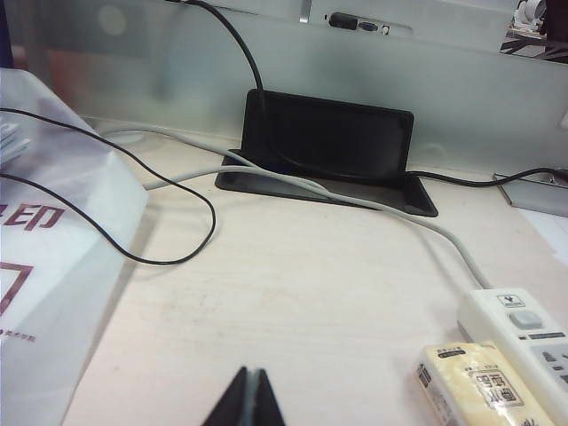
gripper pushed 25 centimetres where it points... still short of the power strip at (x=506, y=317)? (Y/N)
N
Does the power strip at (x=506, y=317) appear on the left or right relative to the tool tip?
right
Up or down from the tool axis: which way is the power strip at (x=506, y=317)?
down
